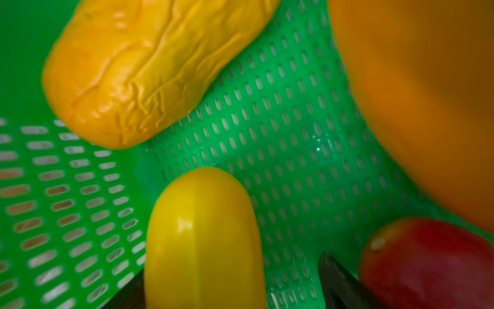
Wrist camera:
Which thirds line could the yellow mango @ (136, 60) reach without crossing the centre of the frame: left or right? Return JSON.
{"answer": "left"}
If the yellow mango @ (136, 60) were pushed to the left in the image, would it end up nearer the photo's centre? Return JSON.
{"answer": "no"}
